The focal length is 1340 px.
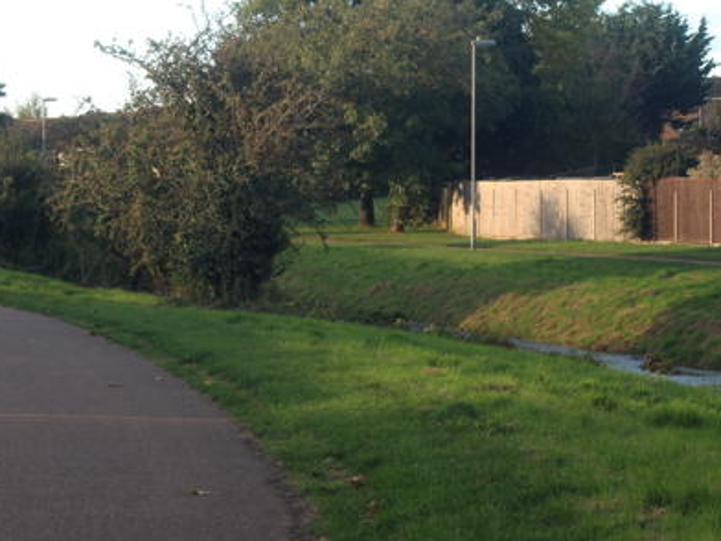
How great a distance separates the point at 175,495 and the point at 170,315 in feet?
45.7

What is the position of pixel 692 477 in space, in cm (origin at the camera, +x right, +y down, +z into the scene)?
(211, 132, 873)

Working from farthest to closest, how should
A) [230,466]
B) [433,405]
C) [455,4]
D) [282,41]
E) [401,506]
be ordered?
1. [455,4]
2. [282,41]
3. [433,405]
4. [230,466]
5. [401,506]

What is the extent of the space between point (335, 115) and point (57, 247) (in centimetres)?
1844

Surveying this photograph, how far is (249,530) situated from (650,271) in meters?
24.9

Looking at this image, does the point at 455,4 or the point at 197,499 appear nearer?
the point at 197,499

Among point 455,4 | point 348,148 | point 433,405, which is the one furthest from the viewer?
point 455,4

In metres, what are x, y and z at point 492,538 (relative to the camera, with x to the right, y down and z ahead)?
(0.73, 1.48, 7.52)

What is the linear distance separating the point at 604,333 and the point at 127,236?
404 inches

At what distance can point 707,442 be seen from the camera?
33.7 feet

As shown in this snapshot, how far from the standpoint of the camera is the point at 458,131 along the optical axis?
59.9m

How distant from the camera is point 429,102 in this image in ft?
182

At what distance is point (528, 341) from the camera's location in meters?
29.4

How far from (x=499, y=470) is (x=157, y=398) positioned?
519cm

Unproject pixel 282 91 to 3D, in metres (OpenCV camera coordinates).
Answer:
(-1.68, -3.85, 28.72)

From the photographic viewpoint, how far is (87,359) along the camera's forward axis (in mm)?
16590

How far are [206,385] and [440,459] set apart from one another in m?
5.21

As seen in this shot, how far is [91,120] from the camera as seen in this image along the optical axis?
98.5 feet

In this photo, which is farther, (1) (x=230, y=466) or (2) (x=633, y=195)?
(2) (x=633, y=195)

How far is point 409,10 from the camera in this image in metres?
54.9

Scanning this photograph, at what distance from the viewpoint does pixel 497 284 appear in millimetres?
34542

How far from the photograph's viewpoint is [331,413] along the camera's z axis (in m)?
12.1

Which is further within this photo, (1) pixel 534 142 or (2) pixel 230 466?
(1) pixel 534 142
